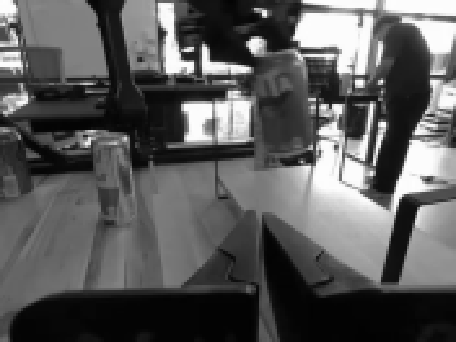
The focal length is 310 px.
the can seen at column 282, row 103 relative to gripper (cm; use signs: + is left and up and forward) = -4, 0, 28
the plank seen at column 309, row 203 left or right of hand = right
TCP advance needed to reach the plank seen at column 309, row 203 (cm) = 32
